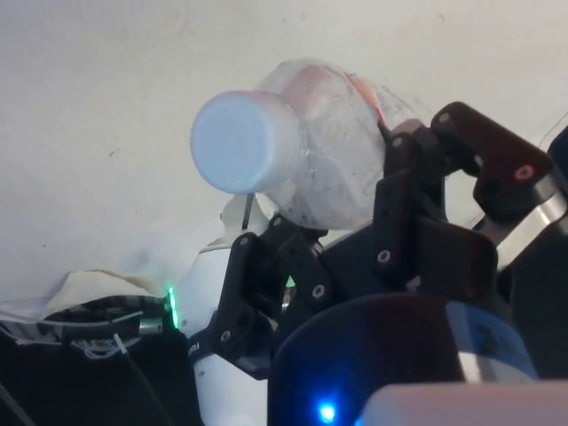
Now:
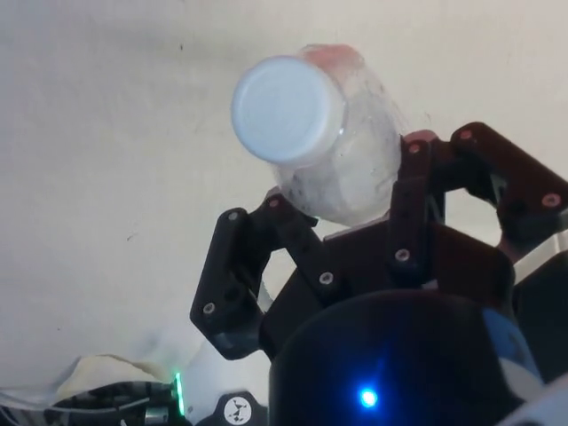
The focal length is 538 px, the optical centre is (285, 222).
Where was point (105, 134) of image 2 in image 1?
[77, 36]
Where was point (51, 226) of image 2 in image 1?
[25, 140]
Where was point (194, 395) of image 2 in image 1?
[188, 309]
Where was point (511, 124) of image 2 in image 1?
[532, 28]
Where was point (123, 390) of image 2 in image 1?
[116, 302]
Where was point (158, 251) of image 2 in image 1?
[144, 167]
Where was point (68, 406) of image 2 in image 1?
[61, 320]
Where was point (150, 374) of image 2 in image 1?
[143, 288]
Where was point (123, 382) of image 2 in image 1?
[116, 295]
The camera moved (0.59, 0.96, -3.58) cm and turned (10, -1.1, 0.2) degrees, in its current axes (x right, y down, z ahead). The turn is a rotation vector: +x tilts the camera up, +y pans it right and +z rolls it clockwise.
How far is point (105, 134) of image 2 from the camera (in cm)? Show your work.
In image 1: (77, 36)
Lens distortion: small
With the camera's turn undone = (77, 36) rotated by (-10, 1.1, -0.2) degrees = (97, 138)
Shift in x = 97 − 105 = -8 px, too small to triangulate
Depth by eye ≈ 48.1 cm
